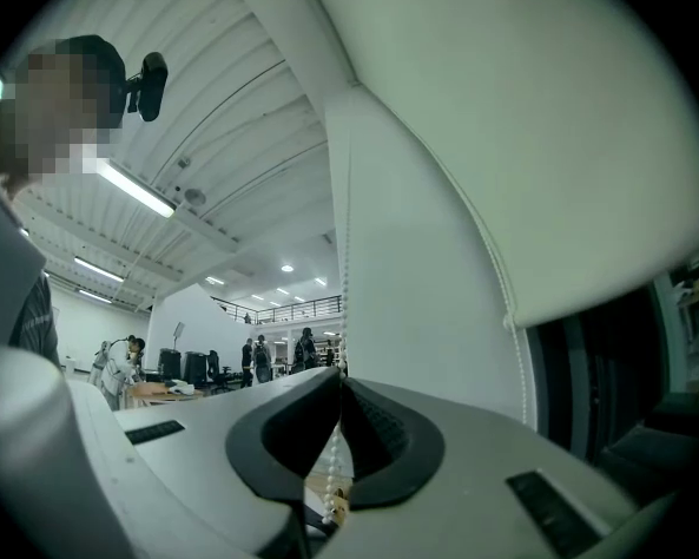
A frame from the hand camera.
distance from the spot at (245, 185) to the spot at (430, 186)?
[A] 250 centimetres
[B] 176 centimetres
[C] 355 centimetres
[B]
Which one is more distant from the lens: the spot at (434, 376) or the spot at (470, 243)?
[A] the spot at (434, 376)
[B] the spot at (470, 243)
[B]
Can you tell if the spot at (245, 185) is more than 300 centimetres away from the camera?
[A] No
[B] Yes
[A]
